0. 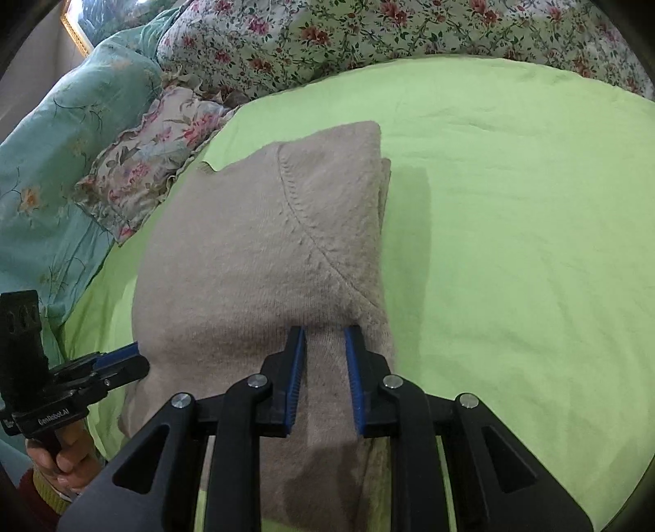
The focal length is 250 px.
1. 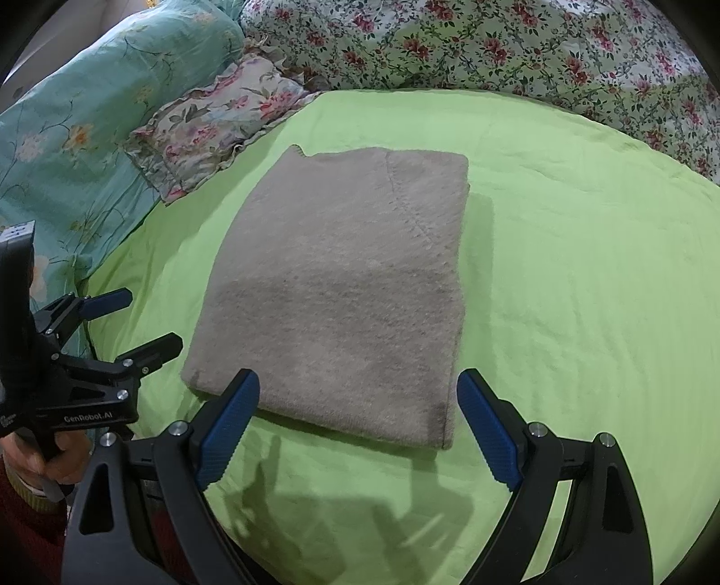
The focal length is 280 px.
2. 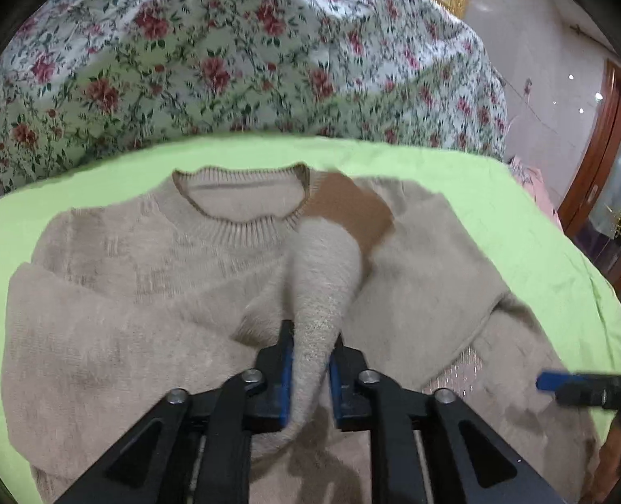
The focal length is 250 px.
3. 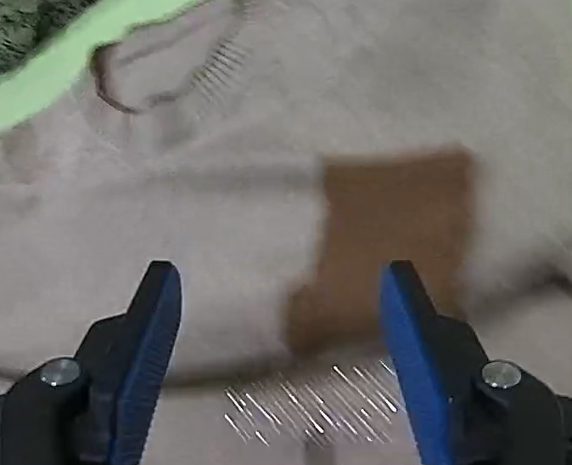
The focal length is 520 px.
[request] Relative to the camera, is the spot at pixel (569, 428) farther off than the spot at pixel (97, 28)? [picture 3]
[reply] No
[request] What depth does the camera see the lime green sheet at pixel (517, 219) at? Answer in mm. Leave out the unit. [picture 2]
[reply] 391
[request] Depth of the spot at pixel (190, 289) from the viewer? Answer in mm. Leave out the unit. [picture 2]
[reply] 156
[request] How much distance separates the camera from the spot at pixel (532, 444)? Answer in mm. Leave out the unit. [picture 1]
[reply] 63
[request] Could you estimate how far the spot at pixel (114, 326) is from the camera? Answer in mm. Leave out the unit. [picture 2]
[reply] 120
